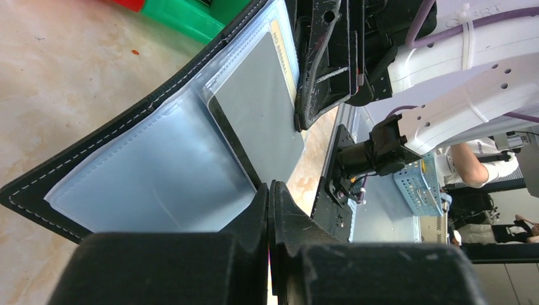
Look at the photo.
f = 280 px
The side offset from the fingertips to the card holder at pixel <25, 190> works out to 7.6cm to the left.
